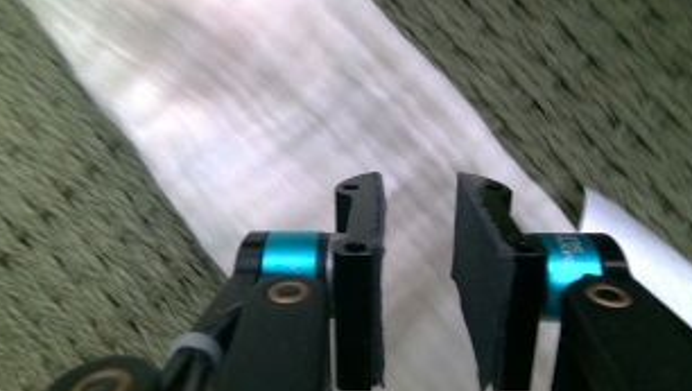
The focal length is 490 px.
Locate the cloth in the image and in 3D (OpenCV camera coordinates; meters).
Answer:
(265,114), at (-0.023, -0.024, 0.144)

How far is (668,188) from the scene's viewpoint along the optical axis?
129 millimetres

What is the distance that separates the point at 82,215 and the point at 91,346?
4.0 centimetres

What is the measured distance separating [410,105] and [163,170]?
0.249ft

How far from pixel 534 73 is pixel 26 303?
16.9 centimetres

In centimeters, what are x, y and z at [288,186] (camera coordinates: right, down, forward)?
(-1.7, -0.3, 14.4)

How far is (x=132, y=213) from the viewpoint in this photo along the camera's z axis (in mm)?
151

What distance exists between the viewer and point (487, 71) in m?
0.135

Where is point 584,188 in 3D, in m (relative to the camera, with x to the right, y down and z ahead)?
(0.066, -0.002, 0.132)

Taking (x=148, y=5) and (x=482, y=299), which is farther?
(x=148, y=5)

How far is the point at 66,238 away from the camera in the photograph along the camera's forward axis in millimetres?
155

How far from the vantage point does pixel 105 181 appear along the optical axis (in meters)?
0.153

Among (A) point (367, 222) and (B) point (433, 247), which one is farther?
(B) point (433, 247)

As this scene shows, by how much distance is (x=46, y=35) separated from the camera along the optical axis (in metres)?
0.154

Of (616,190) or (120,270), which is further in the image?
(120,270)

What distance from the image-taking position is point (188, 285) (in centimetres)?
15.0

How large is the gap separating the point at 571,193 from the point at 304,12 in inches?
3.58

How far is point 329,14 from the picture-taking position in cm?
14.0
